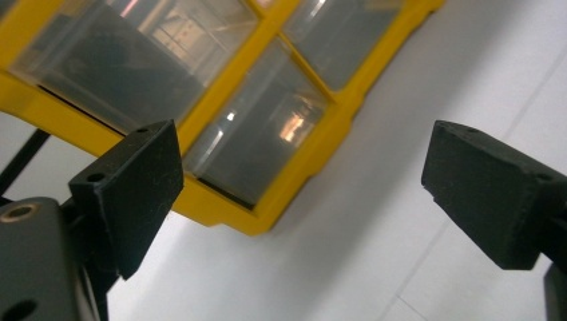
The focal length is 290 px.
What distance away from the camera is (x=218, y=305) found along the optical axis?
252 mm

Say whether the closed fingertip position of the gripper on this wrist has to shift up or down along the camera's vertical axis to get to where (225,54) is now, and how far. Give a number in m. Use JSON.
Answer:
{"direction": "up", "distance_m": 0.066}

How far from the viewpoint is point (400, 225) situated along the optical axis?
0.621 feet

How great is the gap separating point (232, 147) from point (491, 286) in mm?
177

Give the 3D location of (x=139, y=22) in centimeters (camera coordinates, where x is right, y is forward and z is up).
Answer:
(-8.1, 16.3, 7.9)

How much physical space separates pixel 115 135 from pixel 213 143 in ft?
0.19

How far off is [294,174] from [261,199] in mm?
37

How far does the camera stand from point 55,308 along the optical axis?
0.04 m

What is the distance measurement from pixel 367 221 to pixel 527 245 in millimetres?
140

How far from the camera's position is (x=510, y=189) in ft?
0.22

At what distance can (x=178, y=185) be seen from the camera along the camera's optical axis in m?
0.10

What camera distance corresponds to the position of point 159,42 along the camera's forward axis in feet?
0.56

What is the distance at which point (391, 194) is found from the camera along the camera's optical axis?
0.20 metres

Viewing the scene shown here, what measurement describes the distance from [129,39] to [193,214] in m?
0.12

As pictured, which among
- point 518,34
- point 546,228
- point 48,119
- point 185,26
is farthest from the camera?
point 518,34

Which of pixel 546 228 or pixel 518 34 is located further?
pixel 518 34

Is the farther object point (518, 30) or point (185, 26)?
point (518, 30)

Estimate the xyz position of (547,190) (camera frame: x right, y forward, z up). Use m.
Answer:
(0.057, 0.062, -0.006)

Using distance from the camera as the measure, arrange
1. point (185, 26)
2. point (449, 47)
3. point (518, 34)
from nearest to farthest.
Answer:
point (185, 26) → point (518, 34) → point (449, 47)

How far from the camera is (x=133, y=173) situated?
2.84 inches

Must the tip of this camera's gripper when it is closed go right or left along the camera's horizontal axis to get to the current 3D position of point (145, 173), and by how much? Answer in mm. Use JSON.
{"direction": "left", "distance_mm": 42}

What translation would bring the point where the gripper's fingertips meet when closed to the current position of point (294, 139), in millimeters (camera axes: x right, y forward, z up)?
(5, 142, 13)

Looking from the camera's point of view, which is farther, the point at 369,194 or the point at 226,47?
the point at 369,194

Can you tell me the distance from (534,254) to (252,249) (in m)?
0.22

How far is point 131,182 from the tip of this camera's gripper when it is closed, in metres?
0.06

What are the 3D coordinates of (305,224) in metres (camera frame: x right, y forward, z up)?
(0.018, 0.239, -0.052)

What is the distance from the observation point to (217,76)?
193 mm
